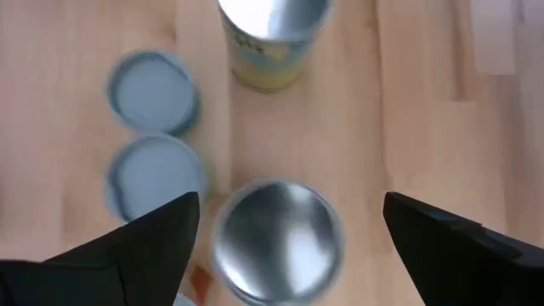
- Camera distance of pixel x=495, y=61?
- 26.2 cm
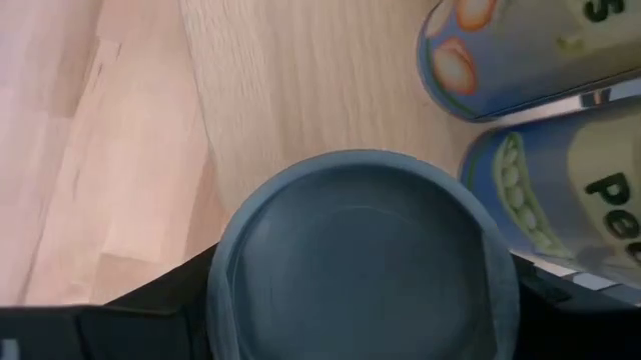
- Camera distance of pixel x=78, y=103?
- 26.9 cm
